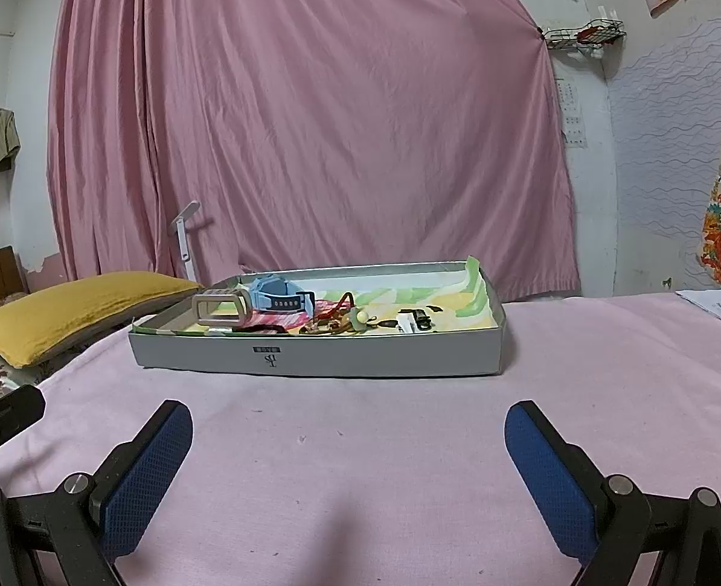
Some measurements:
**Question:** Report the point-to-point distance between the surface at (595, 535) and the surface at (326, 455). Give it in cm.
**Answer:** 16.7 cm.

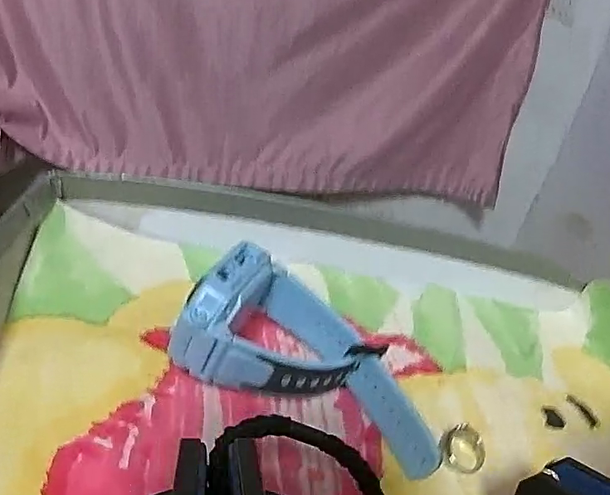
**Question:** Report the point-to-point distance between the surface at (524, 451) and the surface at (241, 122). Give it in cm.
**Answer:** 99.4 cm.

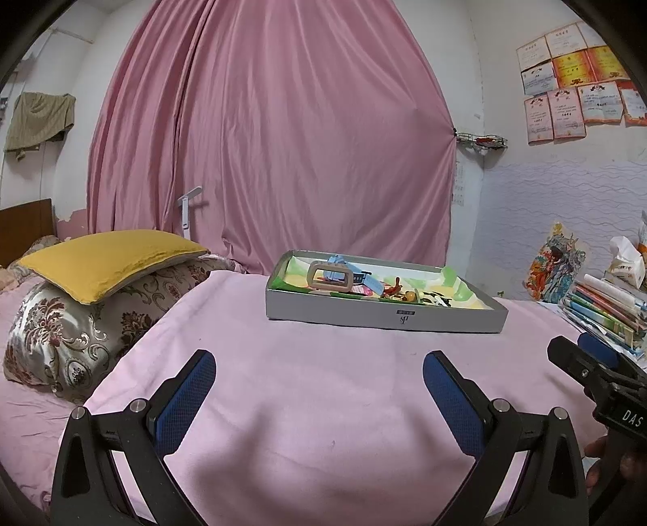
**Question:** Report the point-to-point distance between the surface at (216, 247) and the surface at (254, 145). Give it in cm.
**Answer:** 61.5 cm.

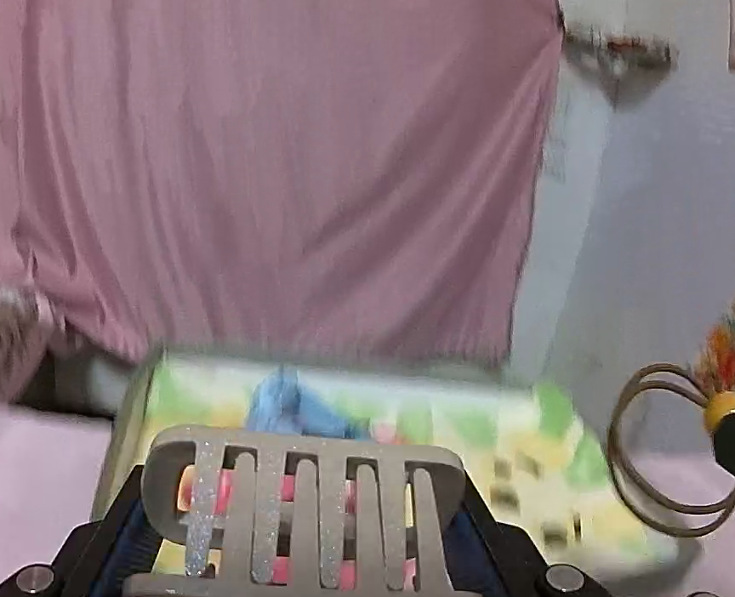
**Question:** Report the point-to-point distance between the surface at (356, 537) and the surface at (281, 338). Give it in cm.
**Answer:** 125.0 cm.

